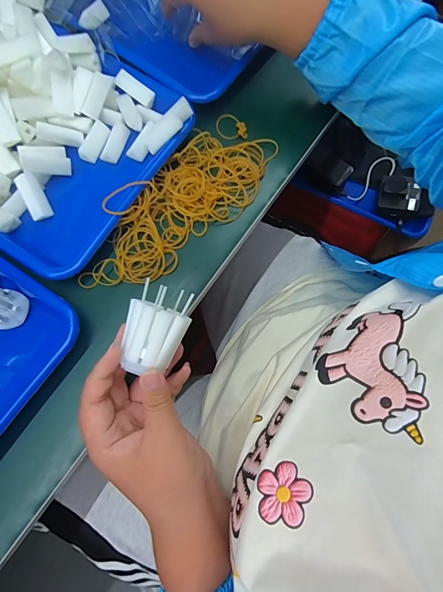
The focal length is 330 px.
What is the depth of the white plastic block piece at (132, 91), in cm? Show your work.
Endpoints: (116, 75), (153, 103)
Physical size ≈ 5.3 cm
Size in the image = √((153 - 116)² + (103 - 75)²) = 46 px
Depth = focal length · physical size / size in the image = 330 · 5.3 / 46 = 38.0 cm
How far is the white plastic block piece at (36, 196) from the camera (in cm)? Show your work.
Endpoints: (22, 172), (44, 219)
Physical size ≈ 5.3 cm
Size in the image = √((44 - 22)² + (219 - 172)²) = 52 px
Depth = focal length · physical size / size in the image = 330 · 5.3 / 52 = 33.6 cm
